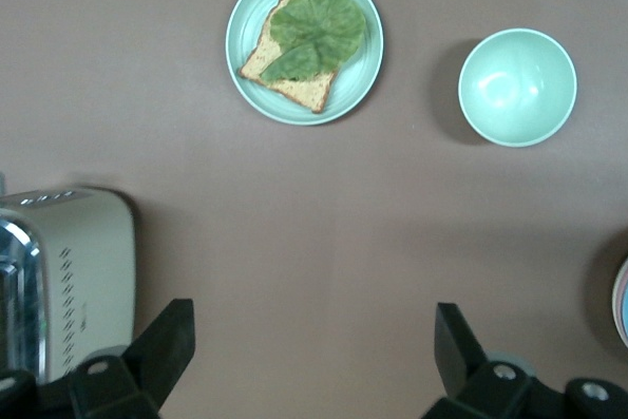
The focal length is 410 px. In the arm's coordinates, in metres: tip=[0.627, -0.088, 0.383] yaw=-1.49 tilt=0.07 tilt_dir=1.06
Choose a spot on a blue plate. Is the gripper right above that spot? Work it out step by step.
Blue plate: at (357, 75)
Going straight down, the gripper lands at: (350, 202)
Offset right in the image ≈ 0.011 m
Offset up in the image ≈ 0.166 m
Image right, in the arm's axes = (cos(yaw), sin(yaw)) = (cos(-1.49), sin(-1.49)) = (0.081, -0.997)
Image up, in the arm's axes = (-sin(yaw), cos(yaw)) = (0.997, 0.081)
Move = offset right × image right + offset up × image up = 0.011 × (0.081, -0.997) + 0.166 × (0.997, 0.081) = (0.166, 0.002) m
New position = tip + move = (0.627, -0.088) + (0.166, 0.002) = (0.793, -0.086) m
Distance to move = √(0.166² + 0.002²) = 0.166 m
Lined up (within 0.02 m)? 0.166 ≥ 0.02, so no
